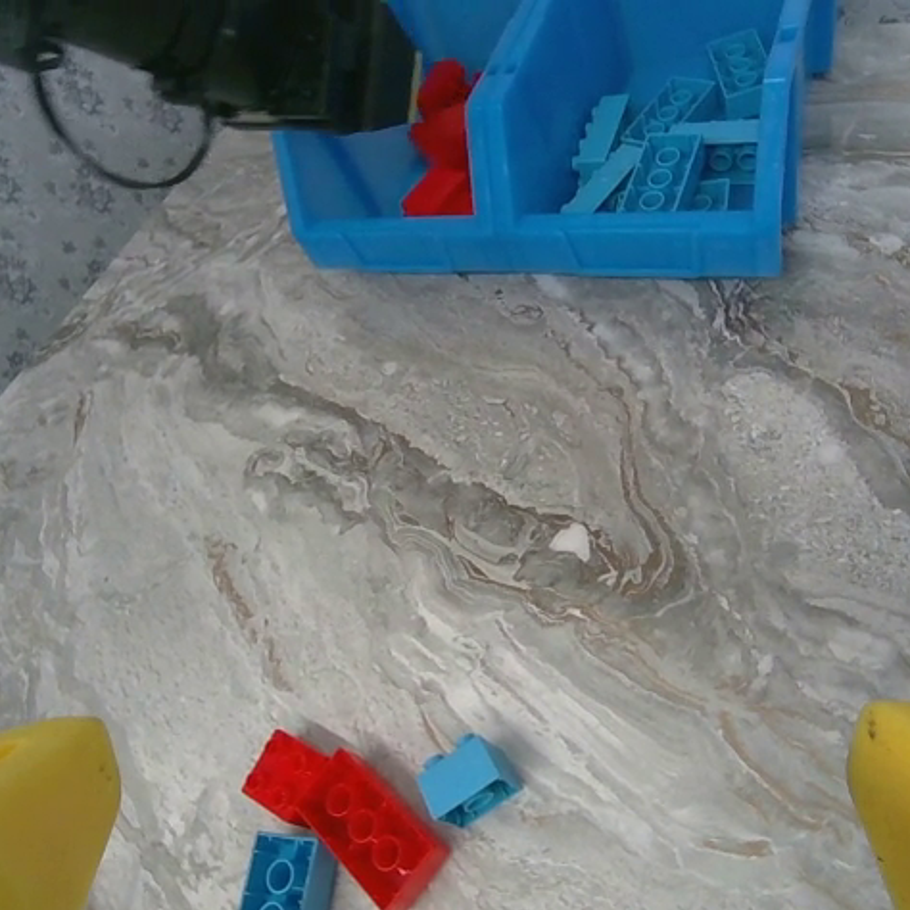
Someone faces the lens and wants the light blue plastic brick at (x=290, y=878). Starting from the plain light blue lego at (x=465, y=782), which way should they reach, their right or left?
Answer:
right
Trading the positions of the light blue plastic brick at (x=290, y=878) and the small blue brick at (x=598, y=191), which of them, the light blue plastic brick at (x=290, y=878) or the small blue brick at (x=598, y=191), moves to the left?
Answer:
the small blue brick
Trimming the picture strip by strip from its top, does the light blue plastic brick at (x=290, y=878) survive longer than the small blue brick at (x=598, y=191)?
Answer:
yes
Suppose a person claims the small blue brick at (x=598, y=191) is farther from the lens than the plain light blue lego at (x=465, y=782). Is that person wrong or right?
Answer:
right
